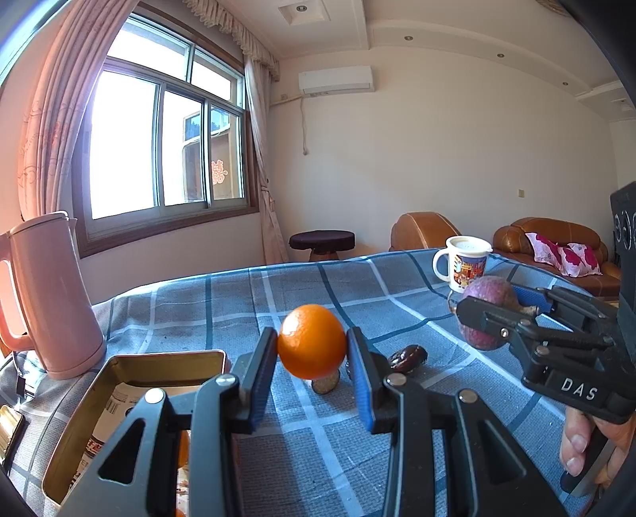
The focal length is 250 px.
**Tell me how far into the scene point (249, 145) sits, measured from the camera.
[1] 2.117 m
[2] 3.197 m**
[1] 2.117 m

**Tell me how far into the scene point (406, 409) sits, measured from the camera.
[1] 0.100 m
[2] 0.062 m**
[2] 0.062 m

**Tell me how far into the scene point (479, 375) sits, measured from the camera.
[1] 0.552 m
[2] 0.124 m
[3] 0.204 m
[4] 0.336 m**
[3] 0.204 m

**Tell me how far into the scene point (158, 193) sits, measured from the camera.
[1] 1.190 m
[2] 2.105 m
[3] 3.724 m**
[1] 1.190 m

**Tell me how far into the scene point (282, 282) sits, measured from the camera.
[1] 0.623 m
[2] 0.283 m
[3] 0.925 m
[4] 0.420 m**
[4] 0.420 m

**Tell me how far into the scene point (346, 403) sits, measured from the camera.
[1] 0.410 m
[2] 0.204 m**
[2] 0.204 m

